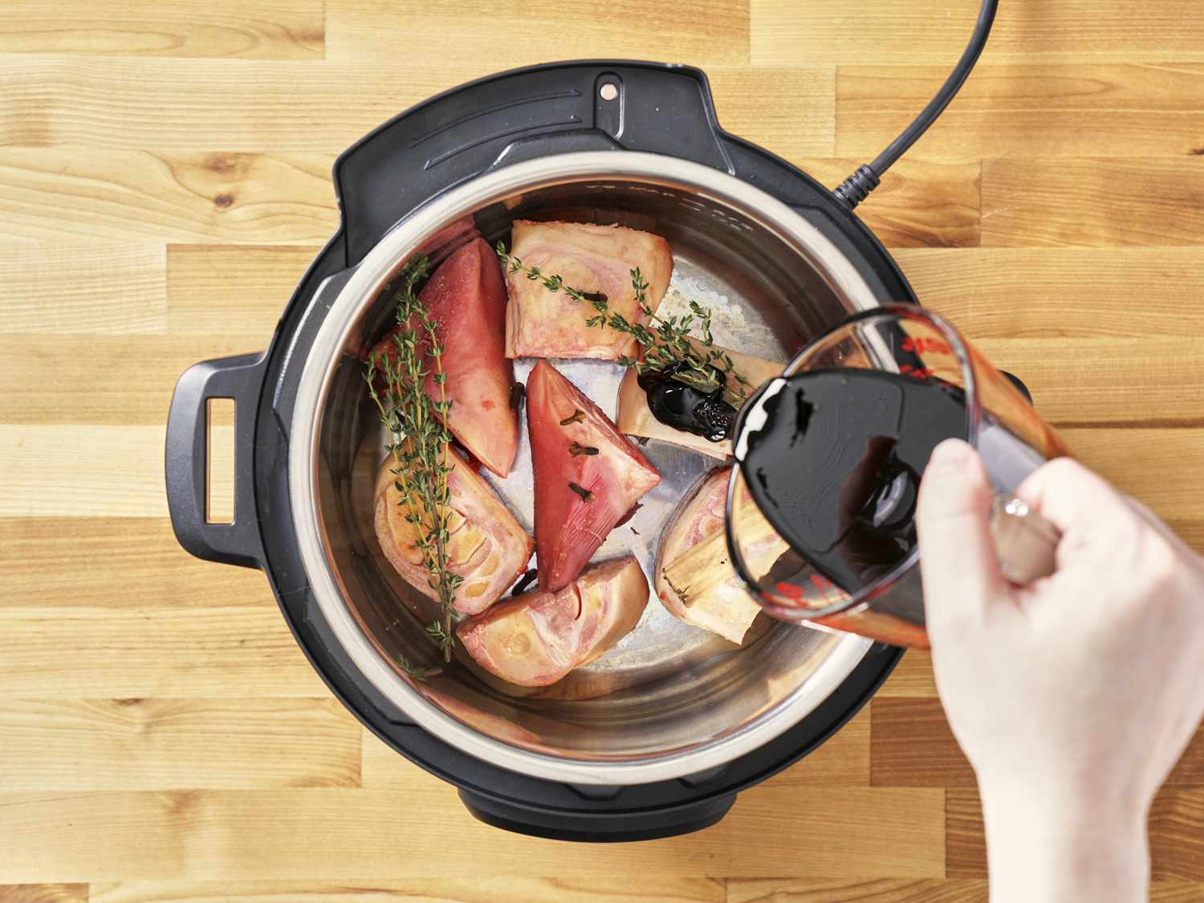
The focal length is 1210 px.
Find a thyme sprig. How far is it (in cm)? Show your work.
Position in the image: (418, 438)
Edges: (404, 272), (443, 659)
Span in the image = √((443 - 404)² + (659 - 272)²) = 389 px
Physical span ≈ 15.7 cm
Distance = focal length × physical span / span in the image = 1210 × 15.7 / 389 = 48.8 cm
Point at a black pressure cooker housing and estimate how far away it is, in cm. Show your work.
Position in the image: (274, 375)
Edges: (473, 814), (510, 74)
Span in the image = √((510 - 473)² + (814 - 74)²) = 741 px
Physical span ≈ 27.5 cm
Distance = focal length × physical span / span in the image = 1210 × 27.5 / 741 = 44.9 cm
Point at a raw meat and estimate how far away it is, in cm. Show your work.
Position in the image: (471, 354)
Edges: (457, 250), (490, 469)
Span in the image = √((490 - 457)² + (469 - 250)²) = 221 px
Physical span ≈ 9.2 cm
Distance = focal length × physical span / span in the image = 1210 × 9.2 / 221 = 50.4 cm
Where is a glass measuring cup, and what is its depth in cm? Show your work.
Position in the image: (873, 471)
Edges: (761, 604), (978, 355)
Span in the image = √((978 - 761)² + (604 - 355)²) = 330 px
Physical span ≈ 11.0 cm
Distance = focal length × physical span / span in the image = 1210 × 11.0 / 330 = 40.3 cm
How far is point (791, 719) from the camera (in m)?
0.45
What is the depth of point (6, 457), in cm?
56.6
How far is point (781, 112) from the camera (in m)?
0.56
